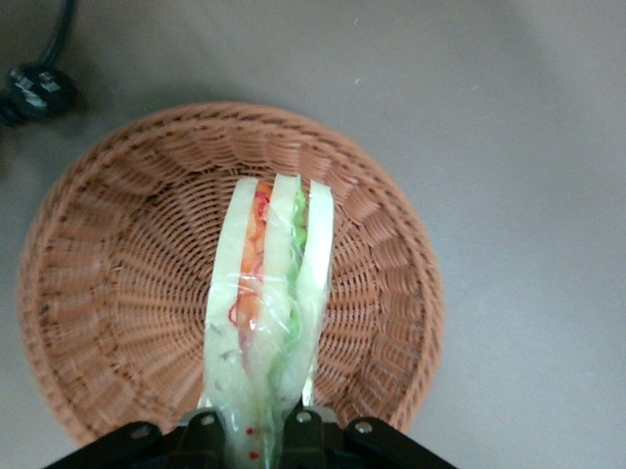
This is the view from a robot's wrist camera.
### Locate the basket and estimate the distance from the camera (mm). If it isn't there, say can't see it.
(99, 294), 293 mm

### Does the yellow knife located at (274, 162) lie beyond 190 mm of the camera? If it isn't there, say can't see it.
can't see it

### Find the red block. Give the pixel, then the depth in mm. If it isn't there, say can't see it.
can't see it

